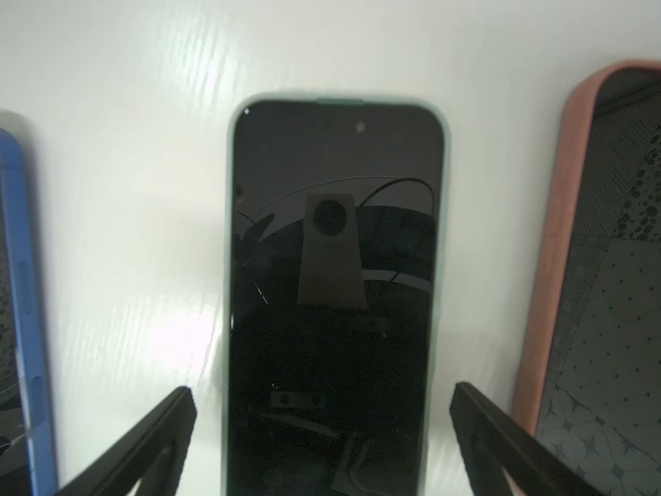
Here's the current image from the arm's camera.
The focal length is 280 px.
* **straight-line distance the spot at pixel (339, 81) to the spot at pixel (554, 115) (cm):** 8
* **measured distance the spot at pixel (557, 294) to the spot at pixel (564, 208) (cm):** 3
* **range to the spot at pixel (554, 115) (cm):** 10
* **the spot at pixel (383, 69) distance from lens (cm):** 10
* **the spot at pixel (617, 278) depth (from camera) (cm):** 10
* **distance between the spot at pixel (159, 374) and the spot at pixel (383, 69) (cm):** 14
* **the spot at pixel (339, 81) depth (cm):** 10
